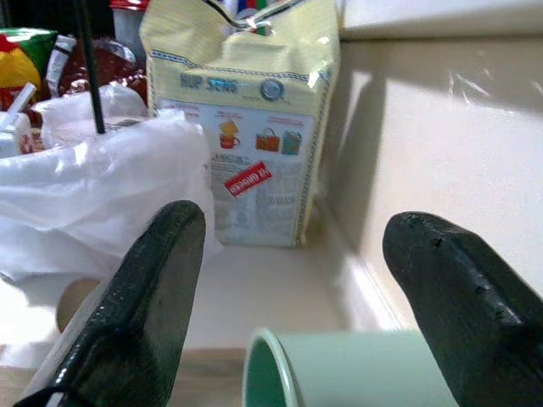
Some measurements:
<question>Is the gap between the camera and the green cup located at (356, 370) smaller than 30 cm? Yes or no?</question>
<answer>yes</answer>
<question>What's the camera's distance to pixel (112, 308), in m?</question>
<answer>about 0.058 m</answer>
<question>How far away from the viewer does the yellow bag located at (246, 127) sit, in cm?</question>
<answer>about 28.2 cm</answer>
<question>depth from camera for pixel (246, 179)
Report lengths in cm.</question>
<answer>about 30.9 cm</answer>
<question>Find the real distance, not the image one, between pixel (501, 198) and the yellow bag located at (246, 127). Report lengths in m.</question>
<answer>about 0.191 m</answer>
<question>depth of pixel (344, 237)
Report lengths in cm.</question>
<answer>about 32.2 cm</answer>
